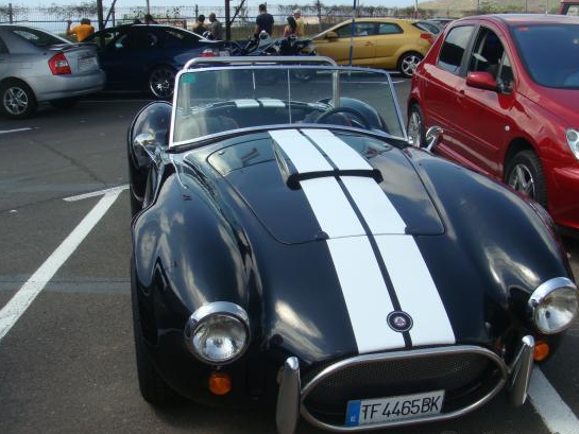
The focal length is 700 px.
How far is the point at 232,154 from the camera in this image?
3654mm

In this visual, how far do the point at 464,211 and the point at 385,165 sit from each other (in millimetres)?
584

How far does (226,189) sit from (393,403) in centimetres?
130

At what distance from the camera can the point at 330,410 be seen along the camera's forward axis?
2.49 metres

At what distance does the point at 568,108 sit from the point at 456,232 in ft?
7.69

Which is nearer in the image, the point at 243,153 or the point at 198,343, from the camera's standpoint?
the point at 198,343

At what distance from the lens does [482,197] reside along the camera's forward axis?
322 cm

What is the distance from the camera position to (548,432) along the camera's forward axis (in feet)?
9.24

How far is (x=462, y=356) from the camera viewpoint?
8.12 ft

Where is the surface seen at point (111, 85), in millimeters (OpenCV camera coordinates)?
(-3414, -2521, 13394)

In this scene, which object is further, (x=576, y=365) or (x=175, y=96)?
(x=175, y=96)

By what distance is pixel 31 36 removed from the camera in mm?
11462

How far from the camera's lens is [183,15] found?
24553 millimetres

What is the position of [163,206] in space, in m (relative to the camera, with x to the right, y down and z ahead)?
(-0.57, -0.05, 3.15)

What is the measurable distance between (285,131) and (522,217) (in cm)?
142

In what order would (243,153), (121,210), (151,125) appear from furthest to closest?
(121,210) → (151,125) → (243,153)

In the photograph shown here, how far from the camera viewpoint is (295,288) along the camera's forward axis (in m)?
2.61

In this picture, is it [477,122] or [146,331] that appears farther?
[477,122]

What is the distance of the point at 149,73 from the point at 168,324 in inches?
450

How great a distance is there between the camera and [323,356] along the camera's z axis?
240 centimetres

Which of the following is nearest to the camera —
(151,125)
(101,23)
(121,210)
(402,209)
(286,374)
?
(286,374)

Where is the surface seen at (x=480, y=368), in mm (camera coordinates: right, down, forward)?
(708, 563, 2571)

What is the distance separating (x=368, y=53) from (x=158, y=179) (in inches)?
529
